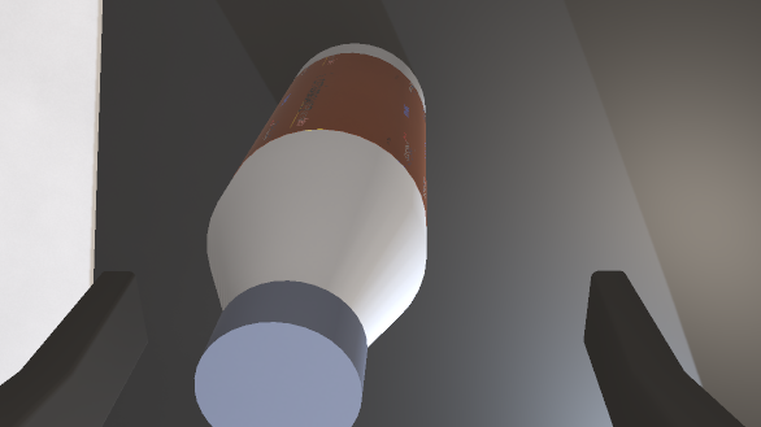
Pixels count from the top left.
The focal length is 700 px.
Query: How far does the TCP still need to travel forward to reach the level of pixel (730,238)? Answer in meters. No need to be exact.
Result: 0.14 meters
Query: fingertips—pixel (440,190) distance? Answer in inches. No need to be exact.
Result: 6 inches
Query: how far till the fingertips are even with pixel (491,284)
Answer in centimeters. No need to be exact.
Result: 14 centimeters
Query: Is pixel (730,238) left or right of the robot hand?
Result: Right
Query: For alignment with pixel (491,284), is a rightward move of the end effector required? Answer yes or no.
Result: Yes
